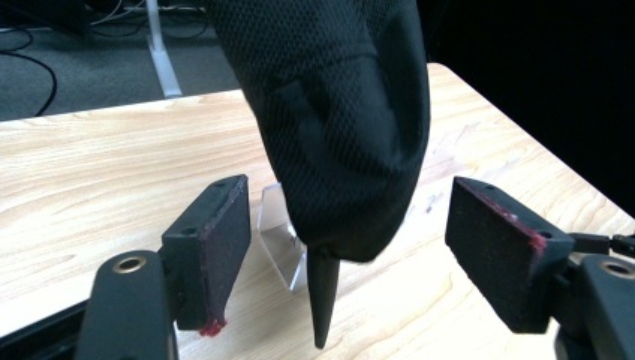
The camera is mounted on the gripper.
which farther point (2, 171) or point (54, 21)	point (54, 21)
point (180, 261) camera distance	7 centimetres
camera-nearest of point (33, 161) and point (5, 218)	point (5, 218)
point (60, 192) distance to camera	31 centimetres
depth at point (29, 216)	28 centimetres
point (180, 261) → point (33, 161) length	35 centimetres
